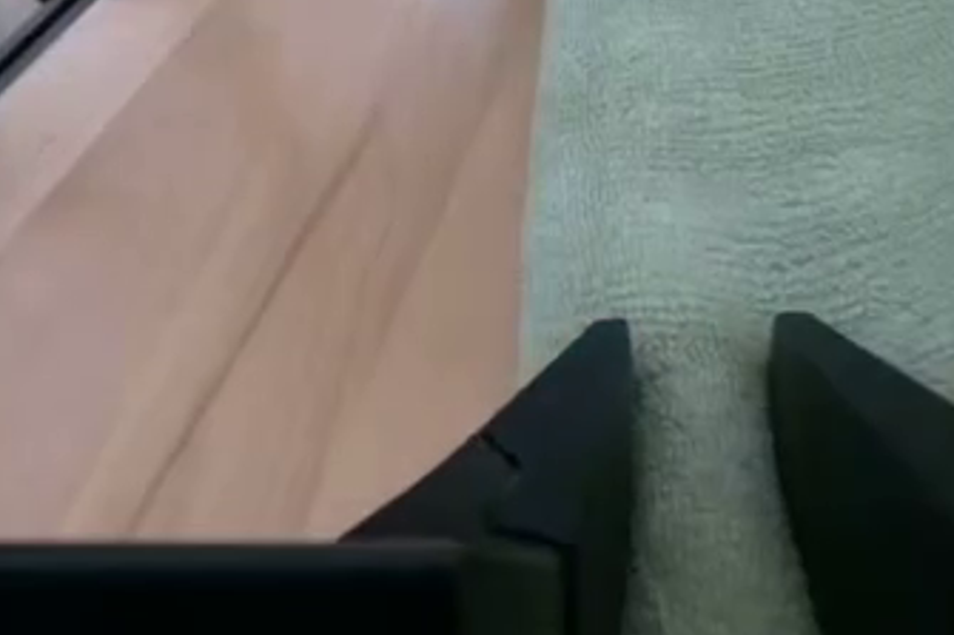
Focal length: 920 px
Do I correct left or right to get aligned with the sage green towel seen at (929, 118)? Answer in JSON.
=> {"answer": "right"}
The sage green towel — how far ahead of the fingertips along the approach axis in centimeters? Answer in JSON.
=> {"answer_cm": 3.5}
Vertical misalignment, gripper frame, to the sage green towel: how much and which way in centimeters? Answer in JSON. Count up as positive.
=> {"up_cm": 1.9}
